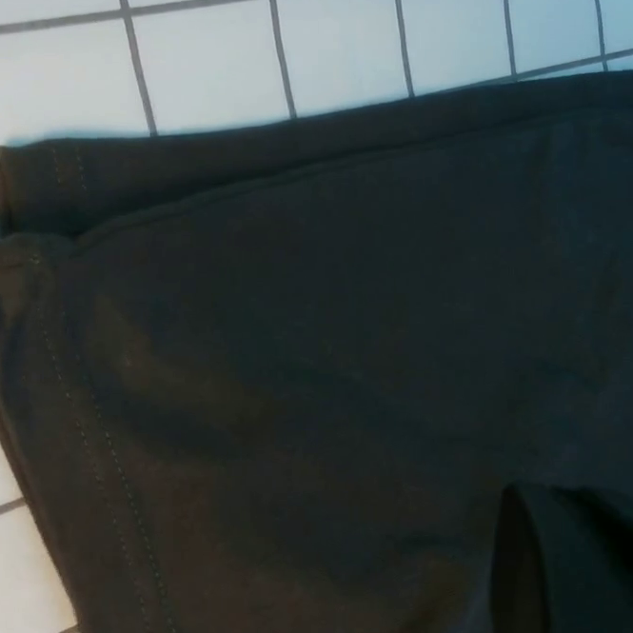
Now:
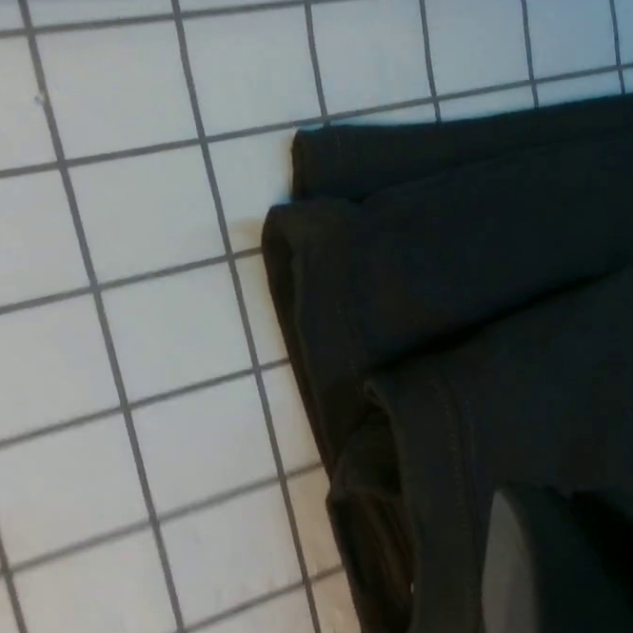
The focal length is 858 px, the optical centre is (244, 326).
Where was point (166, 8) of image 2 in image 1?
[112, 3]
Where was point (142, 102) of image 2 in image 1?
[89, 115]
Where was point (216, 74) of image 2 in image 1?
[173, 80]
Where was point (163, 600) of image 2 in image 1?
out of view
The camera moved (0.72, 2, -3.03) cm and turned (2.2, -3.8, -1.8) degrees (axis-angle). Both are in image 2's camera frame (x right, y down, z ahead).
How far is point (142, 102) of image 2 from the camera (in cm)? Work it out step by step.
In image 1: (89, 115)
Lens distortion: small
With the camera's turn undone = (89, 115) rotated by (-2.2, 3.8, 1.8) degrees = (154, 148)
Disparity in y = 148 - 102 = 46 px
Pixels from centre = 148 - 326 = -178 px
Depth = (focal length × move down - pixels from centre × move ahead) / disparity = (858 × 2 - (-178) × (-3.03)) / 46 = (1716 - 539.34) / 46 = 1176.66 / 46 = 25.6 cm
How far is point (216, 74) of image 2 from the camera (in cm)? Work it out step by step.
In image 1: (173, 80)
Lens distortion: small
With the camera's turn undone = (173, 80) rotated by (-2.2, 3.8, 1.8) degrees = (238, 115)
Disparity in y = 115 - 74 = 41 px
Pixels from centre = 115 - 326 = -211 px
Depth = (focal length × move down - pixels from centre × move ahead) / disparity = (858 × 2 - (-211) × (-3.03)) / 41 = (1716 - 639.33) / 41 = 1076.67 / 41 = 26.3 cm
